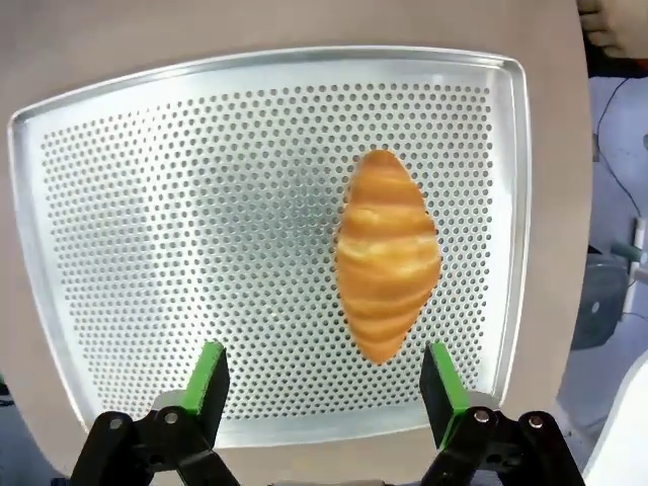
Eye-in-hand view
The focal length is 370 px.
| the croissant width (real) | 6.8 centimeters |
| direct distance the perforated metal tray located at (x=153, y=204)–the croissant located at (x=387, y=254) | 16.5 centimeters |
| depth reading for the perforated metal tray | 24.0 centimeters |
